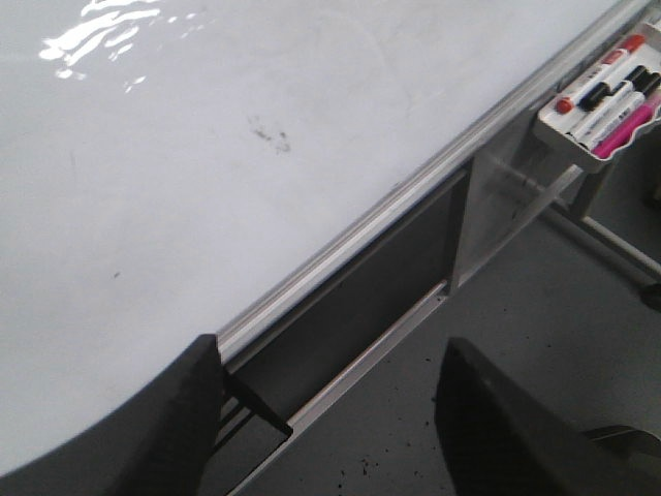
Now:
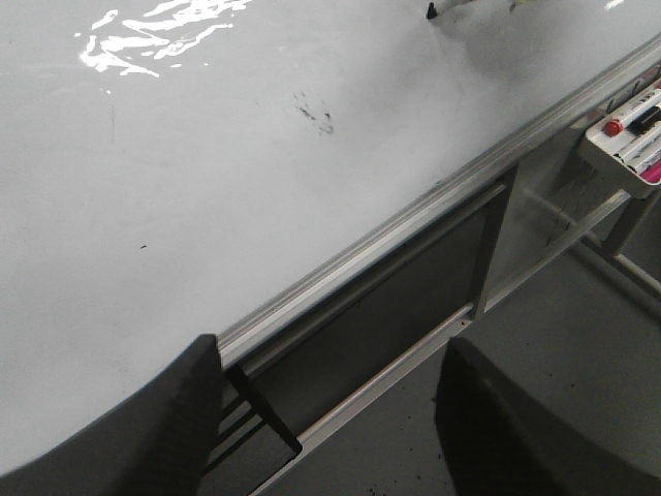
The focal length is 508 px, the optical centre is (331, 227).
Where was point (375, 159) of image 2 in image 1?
[332, 170]
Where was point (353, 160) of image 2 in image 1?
[311, 173]
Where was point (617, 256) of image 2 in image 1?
[584, 219]
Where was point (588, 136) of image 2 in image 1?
[540, 117]
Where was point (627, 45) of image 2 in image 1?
[566, 37]
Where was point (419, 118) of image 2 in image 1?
[371, 127]
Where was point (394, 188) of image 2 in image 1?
[352, 195]
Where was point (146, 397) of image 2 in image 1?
on the gripper
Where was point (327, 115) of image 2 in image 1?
[283, 134]
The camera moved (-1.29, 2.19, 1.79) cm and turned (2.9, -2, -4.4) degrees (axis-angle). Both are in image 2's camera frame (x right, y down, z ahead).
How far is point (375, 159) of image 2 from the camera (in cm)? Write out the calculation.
In image 1: (332, 170)
Lens distortion: small
Without the rotation = (332, 170) rotated by (-2.9, 2, 4.4) degrees = (353, 197)
Parallax in y = 197 - 159 = 38 px
Pixels from centre = 197 - 227 = -30 px
Depth = (focal length · move down - pixels from centre · move ahead) / parallax = (508 · 2.19 - (-30) · 1.79) / 38 = (1112.52 - (-53.7)) / 38 = 1166.22 / 38 = 30.7 cm
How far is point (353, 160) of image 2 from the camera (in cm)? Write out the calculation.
In image 1: (311, 173)
Lens distortion: small
Without the rotation = (311, 173) rotated by (-2.9, 2, 4.4) degrees = (332, 198)
Parallax in y = 198 - 160 = 38 px
Pixels from centre = 198 - 227 = -29 px
Depth = (focal length · move down - pixels from centre · move ahead) / parallax = (508 · 2.19 - (-29) · 1.79) / 38 = (1112.52 - (-51.91)) / 38 = 1164.43 / 38 = 30.6 cm
